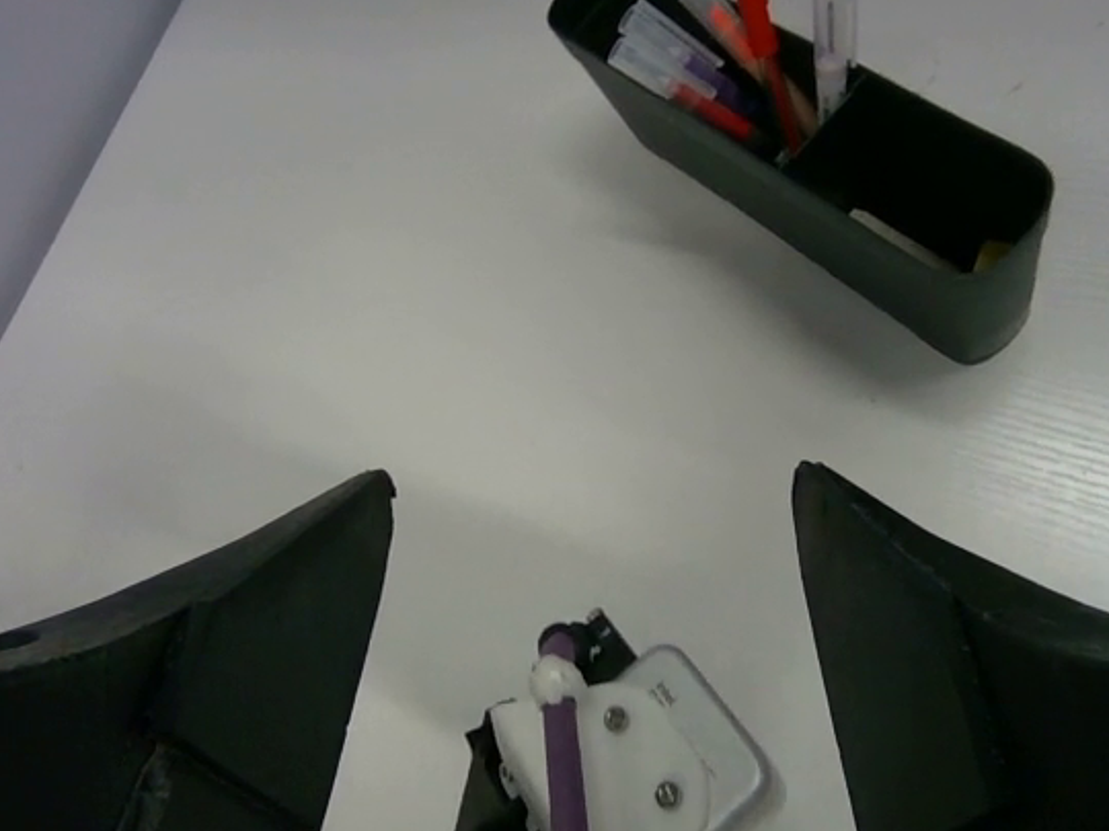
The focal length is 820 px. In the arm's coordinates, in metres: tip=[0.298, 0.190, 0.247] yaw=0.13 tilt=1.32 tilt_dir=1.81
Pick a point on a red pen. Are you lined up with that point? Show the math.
Red pen: at (754, 11)
Where the gripper would land, going straight down: (825, 630)
Offset right in the picture: about 0.020 m (measured parallel to the ground, though from here the point appears left of the landing spot)
Offset up in the picture: about 0.215 m
Picture right, in the arm's axes = (cos(yaw), sin(yaw)) = (cos(0.13), sin(0.13)) = (0.992, 0.130)
Picture up, in the arm's axes = (-sin(yaw), cos(yaw)) = (-0.130, 0.992)
Move = offset right * picture right + offset up * picture up = 0.020 * (0.992, 0.130) + 0.215 * (-0.130, 0.992) = (-0.008, 0.216) m
Target = tip + move = (0.298, 0.190) + (-0.008, 0.216) = (0.290, 0.406) m
Length of the move = sqrt((-0.008)^2 + 0.216^2) = 0.216 m
Lined up (within 0.02 m)? 0.216 >= 0.02, so no
